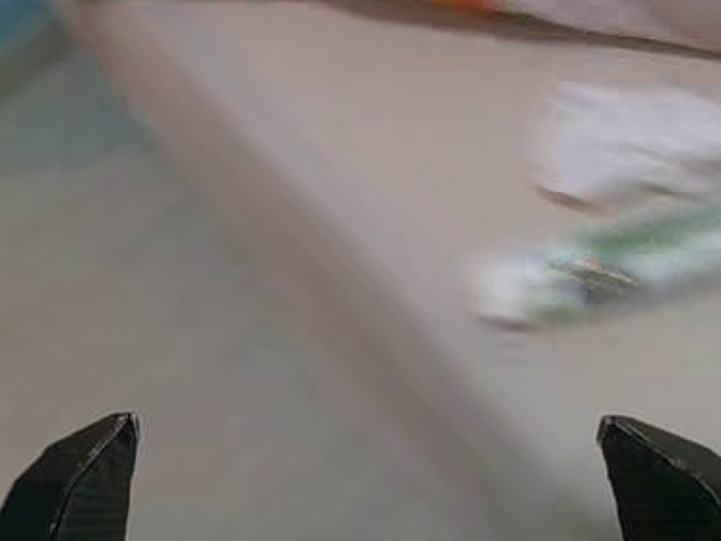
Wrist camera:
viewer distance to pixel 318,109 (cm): 42.4
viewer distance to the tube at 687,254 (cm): 30.5
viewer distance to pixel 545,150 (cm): 33.8
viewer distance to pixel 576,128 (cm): 33.7
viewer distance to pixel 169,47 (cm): 50.5
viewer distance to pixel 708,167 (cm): 31.8
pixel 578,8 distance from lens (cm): 35.5
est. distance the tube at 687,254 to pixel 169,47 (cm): 34.4
